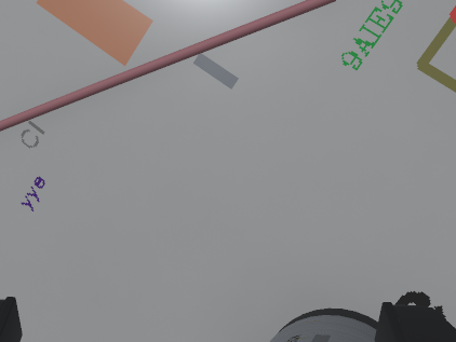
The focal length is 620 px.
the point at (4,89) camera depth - 287 mm
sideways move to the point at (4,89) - 91 mm to the left
